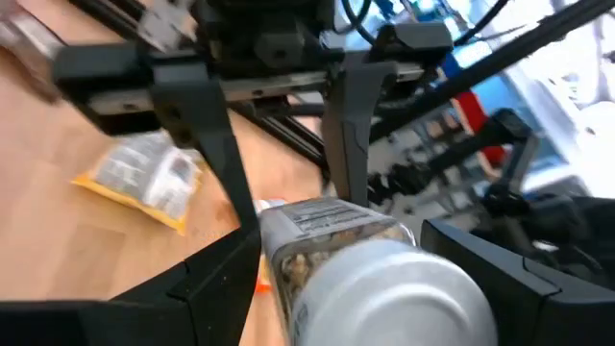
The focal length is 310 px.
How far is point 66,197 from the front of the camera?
0.30m

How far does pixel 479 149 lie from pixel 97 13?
75.2cm

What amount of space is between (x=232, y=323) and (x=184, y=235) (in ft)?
1.12

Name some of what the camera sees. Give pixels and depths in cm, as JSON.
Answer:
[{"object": "silver cap", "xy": [385, 287], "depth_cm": 5.8}]

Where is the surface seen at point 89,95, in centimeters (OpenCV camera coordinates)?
(-9.3, -3.4, 13.0)

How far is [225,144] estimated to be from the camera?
136 mm

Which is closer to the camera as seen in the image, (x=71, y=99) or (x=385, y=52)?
(x=71, y=99)

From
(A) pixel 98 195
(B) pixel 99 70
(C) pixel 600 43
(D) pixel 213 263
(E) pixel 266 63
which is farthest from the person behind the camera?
(C) pixel 600 43

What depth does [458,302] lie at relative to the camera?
62 mm

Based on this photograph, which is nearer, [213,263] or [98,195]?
[213,263]

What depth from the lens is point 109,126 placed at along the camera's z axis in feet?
0.52

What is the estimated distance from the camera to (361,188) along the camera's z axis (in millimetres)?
146

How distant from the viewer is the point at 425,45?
152 millimetres

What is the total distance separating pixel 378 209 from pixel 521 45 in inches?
20.86

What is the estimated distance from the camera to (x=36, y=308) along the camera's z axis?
0.115 ft

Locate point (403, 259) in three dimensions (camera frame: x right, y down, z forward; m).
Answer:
(0.018, 0.016, 0.060)

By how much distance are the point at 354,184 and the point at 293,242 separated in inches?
2.74

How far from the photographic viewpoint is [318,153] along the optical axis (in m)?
0.73
